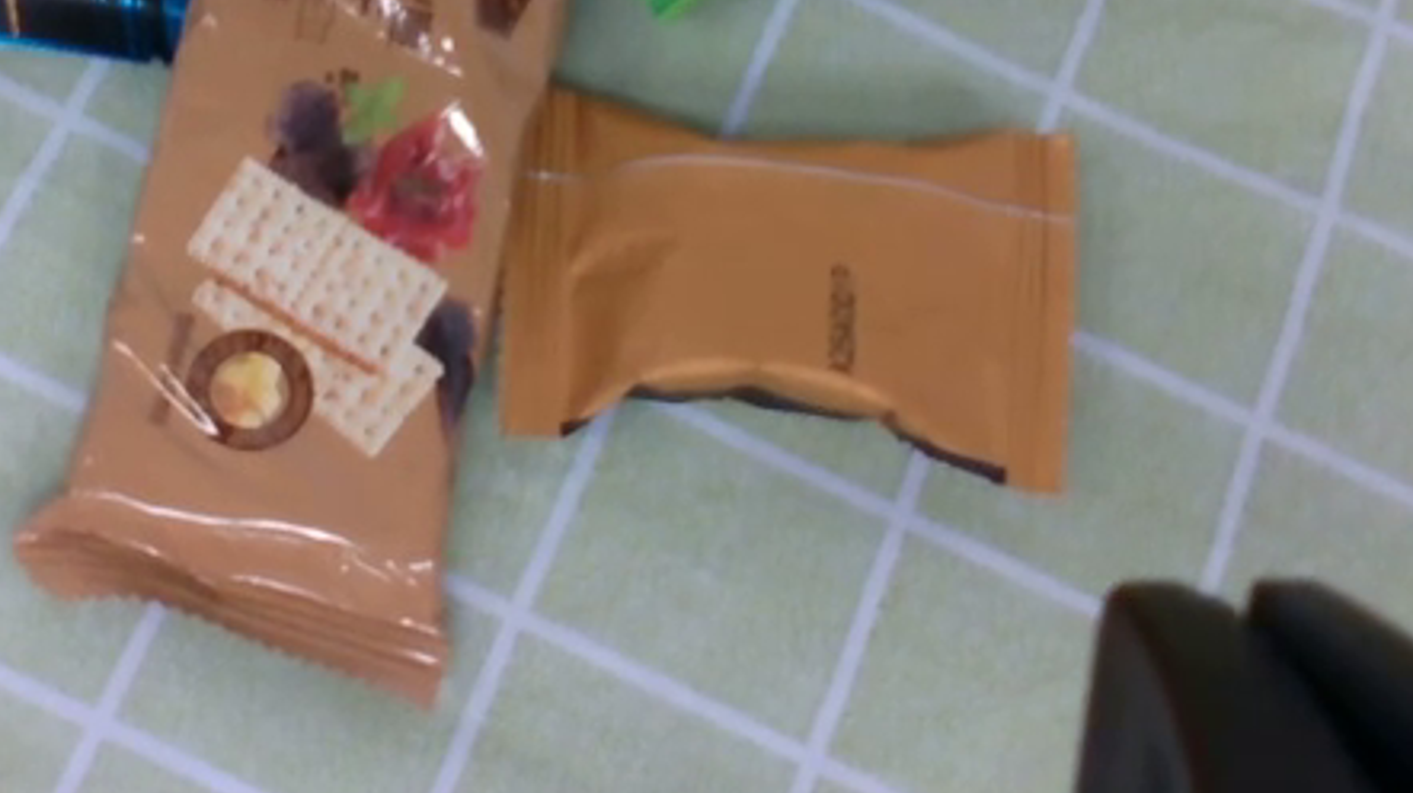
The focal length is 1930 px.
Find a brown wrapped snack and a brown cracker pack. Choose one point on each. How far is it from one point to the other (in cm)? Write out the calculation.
Brown wrapped snack: pixel (788, 292), depth ~ 27.6 cm
Brown cracker pack: pixel (324, 263), depth ~ 27.1 cm
Offset across the image ~ 6.6 cm
Depth offset = 27.6 - 27.1 = 0.5 cm
Distance = sqrt(offset across the image**2 + depth offset**2) = sqrt(6.6**2 + 0.5**2) = 6.6 cm
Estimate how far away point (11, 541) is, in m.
0.271
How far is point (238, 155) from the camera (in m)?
0.274
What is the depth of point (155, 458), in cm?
26.2
